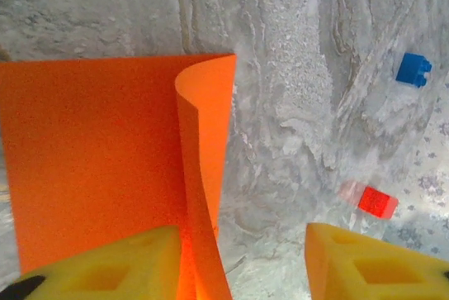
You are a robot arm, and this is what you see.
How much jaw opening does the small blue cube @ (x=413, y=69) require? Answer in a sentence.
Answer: I'd put it at 3.2 centimetres.
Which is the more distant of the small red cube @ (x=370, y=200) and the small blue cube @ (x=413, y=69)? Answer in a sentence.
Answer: The small red cube is the more distant one.
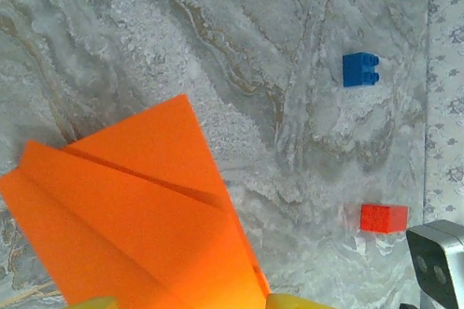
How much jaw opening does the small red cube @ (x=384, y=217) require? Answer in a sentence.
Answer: I'd put it at 3.1 centimetres.
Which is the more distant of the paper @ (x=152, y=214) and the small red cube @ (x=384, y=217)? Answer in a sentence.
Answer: The small red cube is the more distant one.
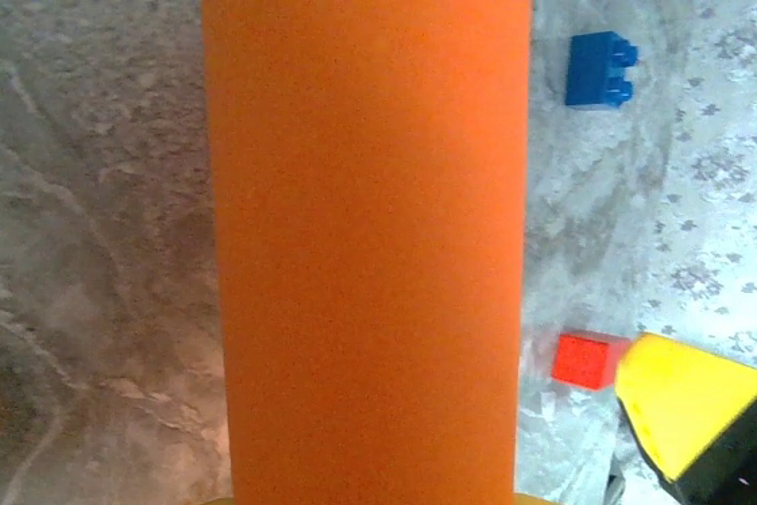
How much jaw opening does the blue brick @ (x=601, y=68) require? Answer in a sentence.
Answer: I'd put it at 2.8 centimetres.
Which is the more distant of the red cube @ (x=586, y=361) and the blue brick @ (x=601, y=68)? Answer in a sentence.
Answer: The red cube is the more distant one.
